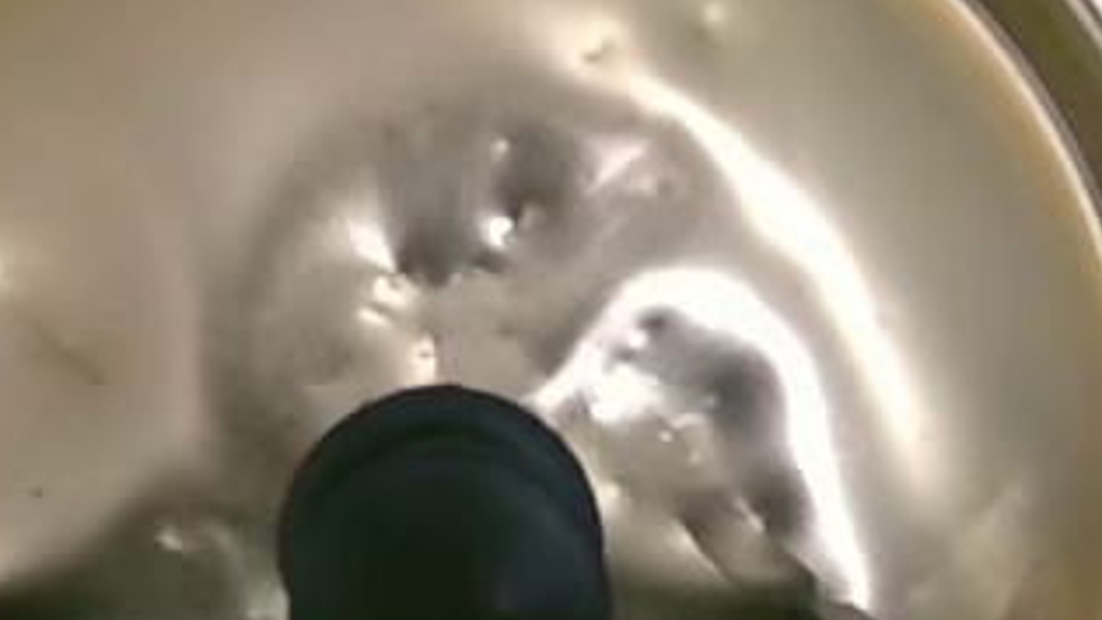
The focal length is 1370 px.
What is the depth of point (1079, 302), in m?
0.127
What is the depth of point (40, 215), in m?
0.119
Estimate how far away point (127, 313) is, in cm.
11.9
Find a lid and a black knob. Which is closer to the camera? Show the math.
Lid: pixel (869, 190), depth ≈ 12.3 cm
Black knob: pixel (446, 579), depth ≈ 9.6 cm
Comparison: 9.6 < 12.3
Closer to the camera: black knob
